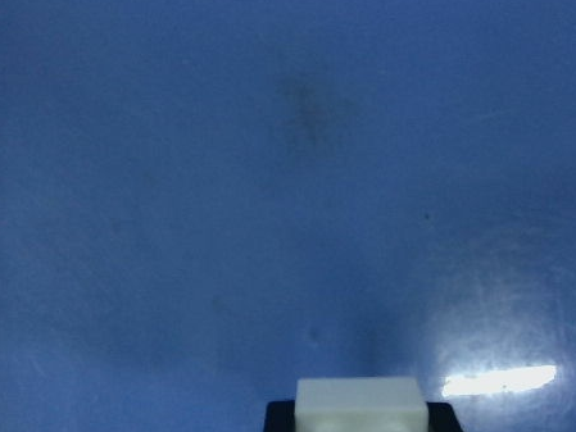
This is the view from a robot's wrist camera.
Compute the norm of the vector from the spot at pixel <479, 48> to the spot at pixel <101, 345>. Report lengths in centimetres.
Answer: roughly 14.2cm
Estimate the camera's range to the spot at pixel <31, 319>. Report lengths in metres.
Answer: Depth: 0.180m.
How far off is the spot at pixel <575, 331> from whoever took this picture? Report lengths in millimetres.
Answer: Roughly 178mm.
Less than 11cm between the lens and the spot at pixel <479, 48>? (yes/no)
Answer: no
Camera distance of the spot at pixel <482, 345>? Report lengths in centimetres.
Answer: 17.8cm, roughly.
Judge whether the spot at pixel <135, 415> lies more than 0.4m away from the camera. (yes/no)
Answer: no
